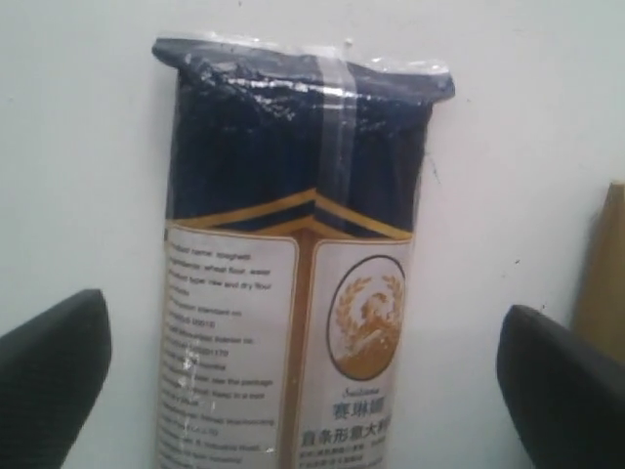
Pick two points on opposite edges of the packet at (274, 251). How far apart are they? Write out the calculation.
Physical size: about 7.9 cm
Endpoints: (165, 251), (411, 251)
Size in the image = 411 - 165 = 246 px
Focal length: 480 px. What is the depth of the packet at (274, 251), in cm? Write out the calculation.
Distance = focal length * physical size / size in the image = 480 * 7.9 / 246 = 15.4 cm
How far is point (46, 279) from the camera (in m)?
0.17
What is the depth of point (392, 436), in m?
0.20
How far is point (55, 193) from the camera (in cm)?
16.3
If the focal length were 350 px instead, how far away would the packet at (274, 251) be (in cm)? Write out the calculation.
Distance = focal length * physical size / size in the image = 350 * 7.9 / 246 = 11.2 cm
